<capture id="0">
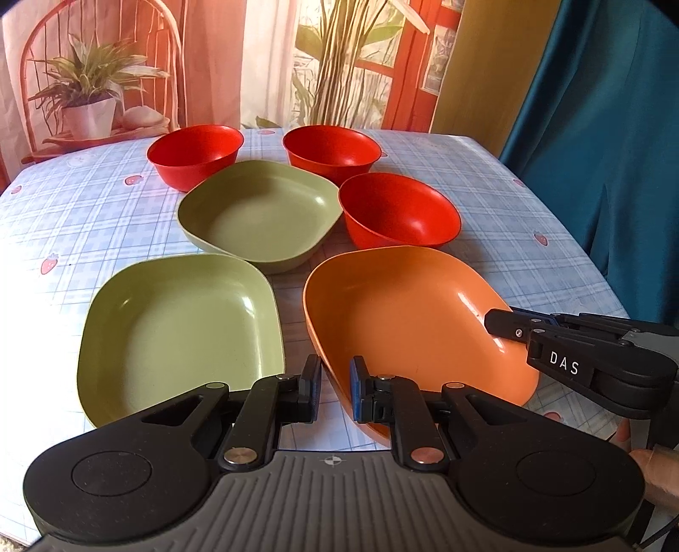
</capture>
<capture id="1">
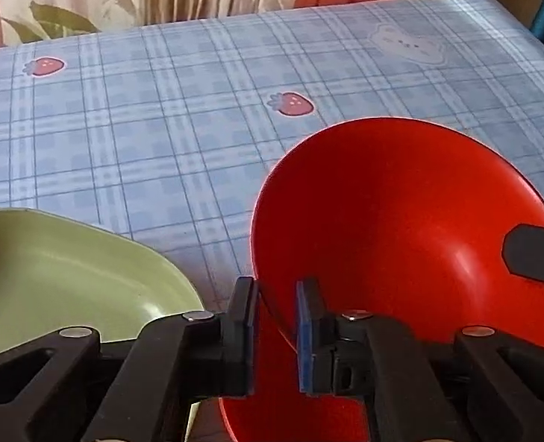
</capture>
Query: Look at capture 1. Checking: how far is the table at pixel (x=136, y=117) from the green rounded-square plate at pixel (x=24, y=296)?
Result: Best guess: 13.8 cm.
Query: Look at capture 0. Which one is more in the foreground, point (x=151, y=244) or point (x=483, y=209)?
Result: Point (x=151, y=244), by the look of it.
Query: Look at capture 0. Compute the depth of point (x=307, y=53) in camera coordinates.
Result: 43.2 cm.
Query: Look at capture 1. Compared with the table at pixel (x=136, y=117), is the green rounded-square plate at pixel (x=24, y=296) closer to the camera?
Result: yes
